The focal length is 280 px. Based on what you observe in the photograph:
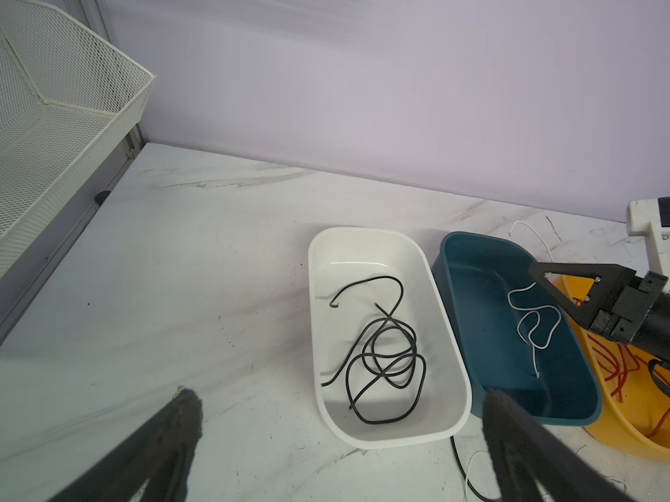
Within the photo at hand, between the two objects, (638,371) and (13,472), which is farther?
(638,371)

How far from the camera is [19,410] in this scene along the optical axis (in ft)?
0.904

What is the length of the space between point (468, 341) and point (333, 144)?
0.407m

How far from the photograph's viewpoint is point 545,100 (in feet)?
1.600

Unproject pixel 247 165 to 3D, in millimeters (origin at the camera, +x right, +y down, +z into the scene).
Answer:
(-163, -151, 538)

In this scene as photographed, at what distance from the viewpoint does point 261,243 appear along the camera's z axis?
435 millimetres

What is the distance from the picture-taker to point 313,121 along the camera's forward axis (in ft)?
1.734

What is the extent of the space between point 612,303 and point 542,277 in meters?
0.066

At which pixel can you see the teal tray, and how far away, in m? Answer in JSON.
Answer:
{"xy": [503, 352], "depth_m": 0.393}

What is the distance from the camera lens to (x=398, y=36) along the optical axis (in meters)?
0.426

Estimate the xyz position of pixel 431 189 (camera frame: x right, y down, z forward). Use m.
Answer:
(0.222, -0.132, 0.638)

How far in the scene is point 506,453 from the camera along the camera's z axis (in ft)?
0.268

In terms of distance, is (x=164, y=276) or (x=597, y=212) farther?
(x=597, y=212)

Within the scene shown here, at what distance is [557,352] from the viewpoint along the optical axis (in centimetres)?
36.6

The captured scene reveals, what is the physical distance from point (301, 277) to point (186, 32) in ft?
1.277

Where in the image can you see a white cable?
(539, 317)

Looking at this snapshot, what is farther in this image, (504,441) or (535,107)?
(535,107)

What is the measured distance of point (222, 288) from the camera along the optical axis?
1.250 ft

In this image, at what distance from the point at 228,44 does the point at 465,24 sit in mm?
363
